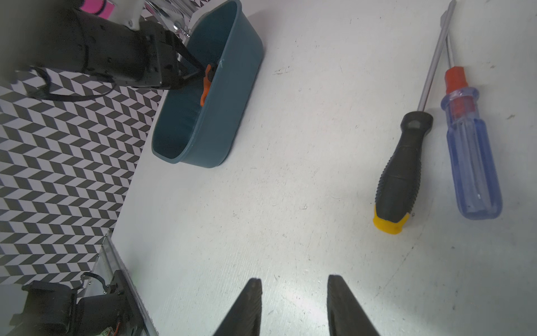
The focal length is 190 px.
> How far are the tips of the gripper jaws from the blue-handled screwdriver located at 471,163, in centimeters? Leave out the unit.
12.7
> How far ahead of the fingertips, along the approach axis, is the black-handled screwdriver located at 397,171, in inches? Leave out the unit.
2.3
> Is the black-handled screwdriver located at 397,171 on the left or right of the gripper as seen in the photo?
right
